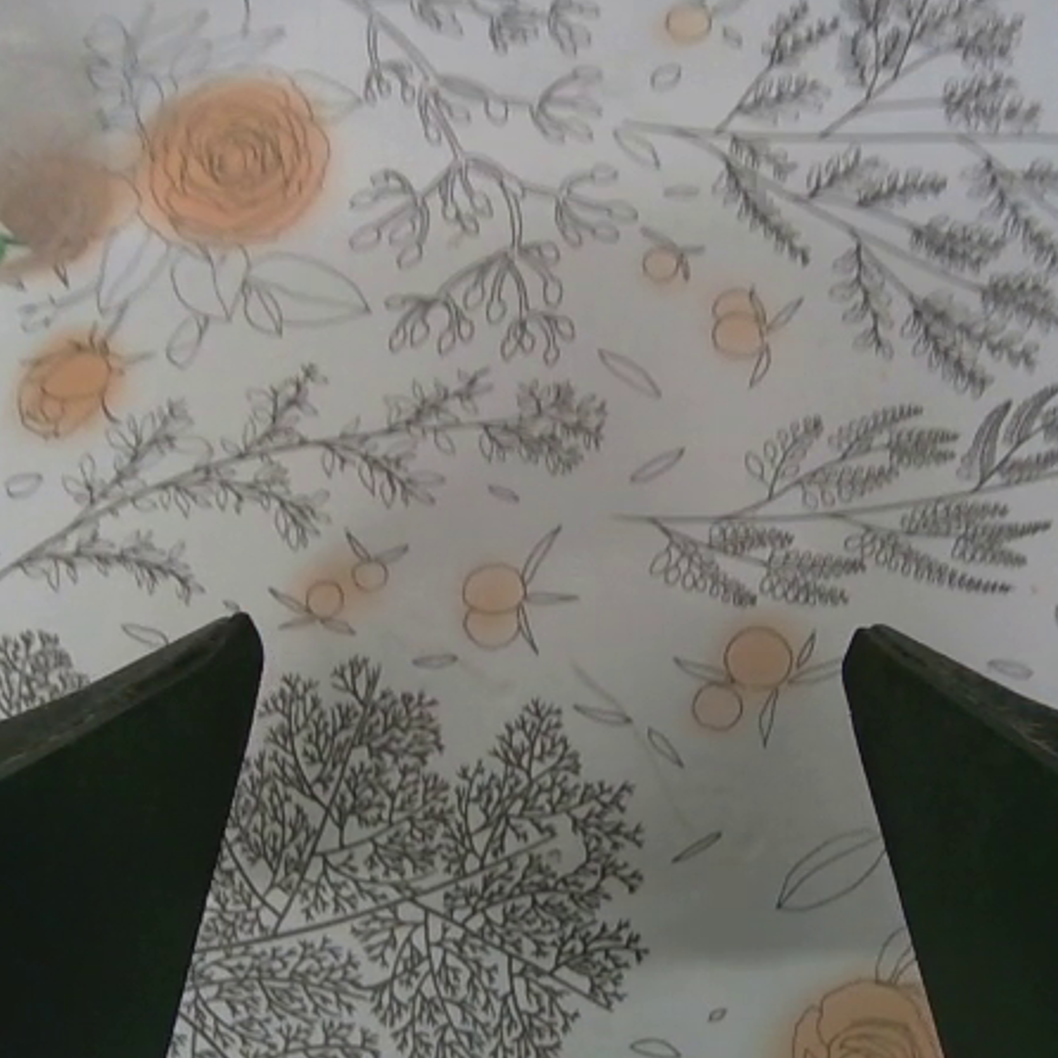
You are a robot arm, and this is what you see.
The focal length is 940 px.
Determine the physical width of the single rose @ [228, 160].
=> 3.9 cm.
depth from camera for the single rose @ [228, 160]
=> 18.8 cm.
